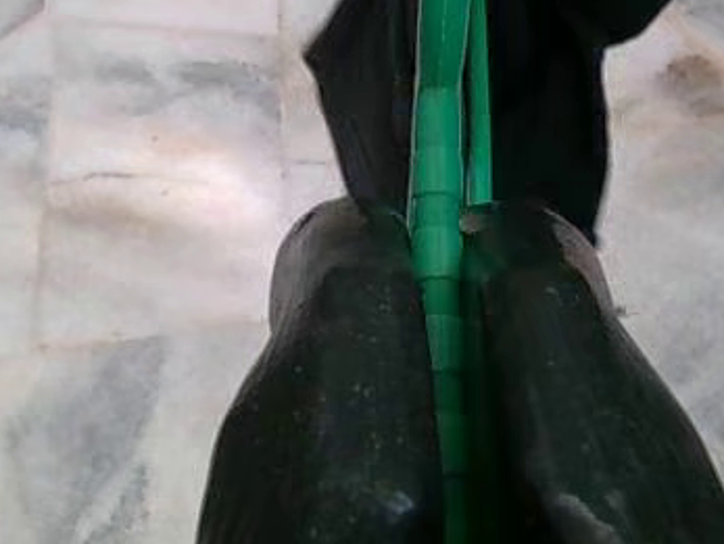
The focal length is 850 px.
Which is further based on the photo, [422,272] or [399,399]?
[422,272]

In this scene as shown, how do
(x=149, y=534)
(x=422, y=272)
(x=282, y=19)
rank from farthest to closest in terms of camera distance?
1. (x=282, y=19)
2. (x=149, y=534)
3. (x=422, y=272)

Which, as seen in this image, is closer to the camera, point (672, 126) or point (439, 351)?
point (439, 351)

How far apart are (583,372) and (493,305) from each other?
1.2 cm

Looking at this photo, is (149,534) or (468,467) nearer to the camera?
(468,467)

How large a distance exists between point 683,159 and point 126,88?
71.7 cm

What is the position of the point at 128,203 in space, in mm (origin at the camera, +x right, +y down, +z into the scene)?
(-275, -82, 992)

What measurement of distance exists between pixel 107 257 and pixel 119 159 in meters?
0.129

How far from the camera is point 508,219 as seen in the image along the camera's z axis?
8.6cm

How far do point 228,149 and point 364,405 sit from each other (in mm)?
990

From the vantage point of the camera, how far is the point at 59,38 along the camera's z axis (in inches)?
42.52

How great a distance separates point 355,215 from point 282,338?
2.2cm

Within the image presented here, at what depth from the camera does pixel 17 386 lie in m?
0.910

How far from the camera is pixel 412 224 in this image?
0.094 m

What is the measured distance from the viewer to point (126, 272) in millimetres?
960

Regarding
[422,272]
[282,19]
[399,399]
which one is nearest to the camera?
[399,399]

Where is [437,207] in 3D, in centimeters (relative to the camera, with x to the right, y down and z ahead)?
(0.8, -0.7, 9.2)

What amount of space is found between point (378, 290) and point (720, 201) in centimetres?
107.3

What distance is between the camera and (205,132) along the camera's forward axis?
3.388 ft

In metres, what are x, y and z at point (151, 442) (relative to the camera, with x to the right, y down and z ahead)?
(-0.217, 0.175, 0.895)

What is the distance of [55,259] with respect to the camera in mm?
964

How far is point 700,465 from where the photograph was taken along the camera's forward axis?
63 millimetres

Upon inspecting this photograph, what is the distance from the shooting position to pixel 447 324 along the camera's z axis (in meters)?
0.082
